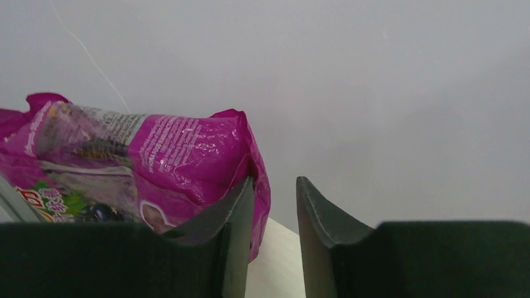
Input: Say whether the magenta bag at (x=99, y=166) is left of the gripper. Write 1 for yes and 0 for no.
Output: 1
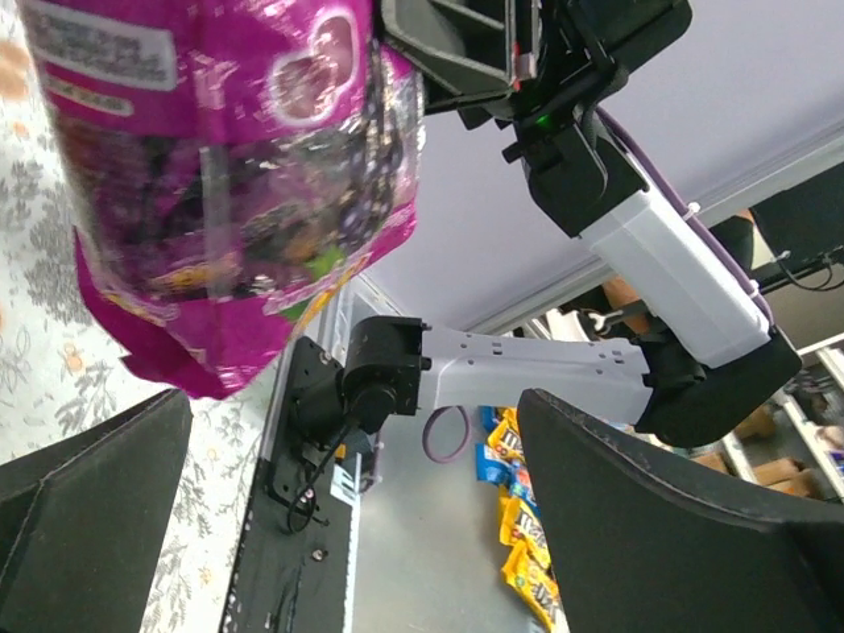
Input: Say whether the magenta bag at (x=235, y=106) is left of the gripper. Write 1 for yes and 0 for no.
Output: 1
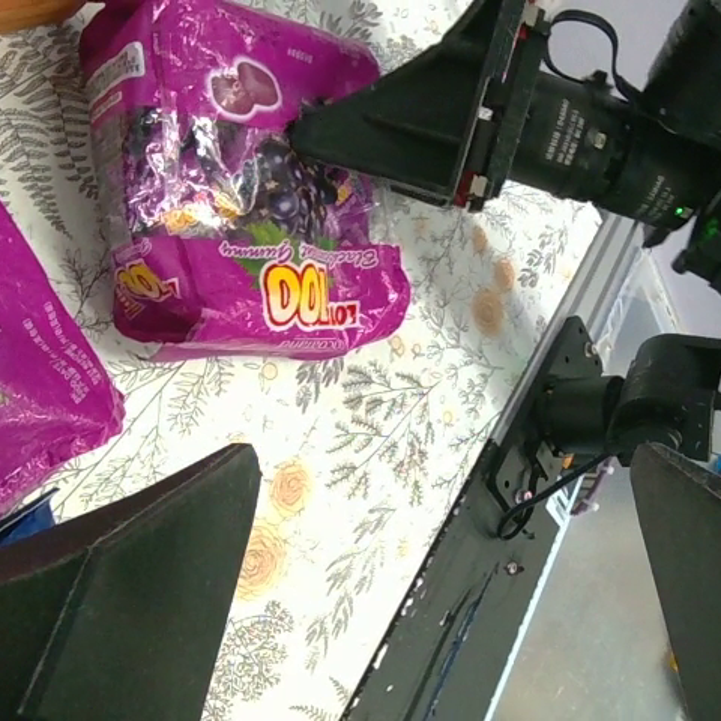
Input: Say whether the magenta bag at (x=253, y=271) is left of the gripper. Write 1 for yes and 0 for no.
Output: 1
